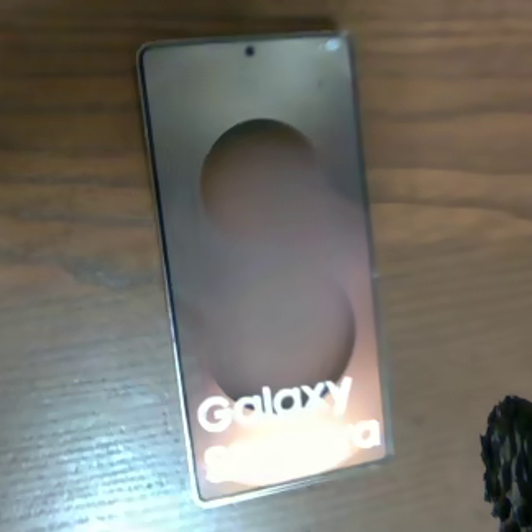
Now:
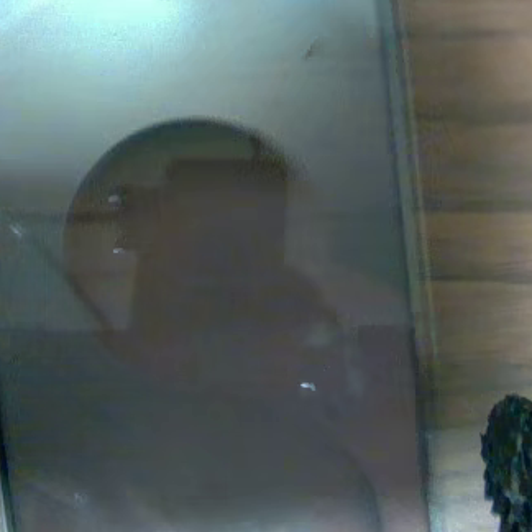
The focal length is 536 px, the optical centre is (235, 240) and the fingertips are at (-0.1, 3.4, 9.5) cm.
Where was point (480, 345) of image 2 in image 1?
[395, 235]
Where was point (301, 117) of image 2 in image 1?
[313, 118]
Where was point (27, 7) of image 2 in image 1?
[180, 62]
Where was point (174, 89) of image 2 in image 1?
[252, 104]
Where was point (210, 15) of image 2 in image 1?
[270, 66]
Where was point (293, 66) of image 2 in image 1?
[309, 92]
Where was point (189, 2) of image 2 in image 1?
[260, 60]
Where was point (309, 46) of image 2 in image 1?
[317, 83]
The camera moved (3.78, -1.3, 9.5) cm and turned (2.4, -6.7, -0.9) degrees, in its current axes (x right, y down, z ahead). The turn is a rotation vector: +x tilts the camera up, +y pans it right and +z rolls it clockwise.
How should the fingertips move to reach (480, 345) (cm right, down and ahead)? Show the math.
Match in image 1: (395, 235)
Lens distortion: small
Without the rotation = (395, 235) rotated by (-2.4, 6.7, 0.9) degrees = (466, 261)
Shift in y = 261 - 345 = -84 px
Pixels from centre = 261 - 240 = 21 px
Depth = (focal length * move down - pixels from centre * move ahead) / shift = (536 * (-1.3) - 21 * 9.5) / (-84) = (-696.8 - 199.5) / (-84) = -896.3 / (-84) = 10.7 cm
Right of the camera = (x - centre x) * depth / focal length = (480 - 235) * 10.7 / 536 = 4.9 cm
Down from the camera = (y - centre y) * depth / focal length = (345 - 240) * 10.7 / 536 = 2.1 cm
From the fingertips = (right, down, depth) - fingertips = (4.9, 2.1, 10.7) - (-0.1, 3.4, 9.5) = (5.0, -1.3, 1.2) cm
If I closed now, would that point be between the fingertips? no
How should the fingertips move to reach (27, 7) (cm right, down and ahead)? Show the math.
Match in image 1: (180, 62)
Lens distortion: small
Without the rotation = (180, 62) rotated by (-2.4, 6.7, 0.9) degrees = (246, 87)
Shift in x = 246 - 27 = 219 px
Pixels from centre = 246 - 235 = 11 px
Depth = (focal length * move right - pixels from centre * move ahead) / shift = (536 * 3.78 - 11 * 9.5) / 219 = (2026.08 - 104.5) / 219 = 1921.58 / 219 = 8.8 cm
Right of the camera = (x - centre x) * depth / focal length = (27 - 235) * 8.8 / 536 = -3.4 cm
Down from the camera = (y - centre y) * depth / focal length = (7 - 240) * 8.8 / 536 = -3.8 cm
From the fingertips = (right, down, depth) - fingertips = (-3.4, -3.8, 8.8) - (-0.1, 3.4, 9.5) = (-3.3, -7.2, -0.7) cm
If I closed now, would that point be between the fingertips? no
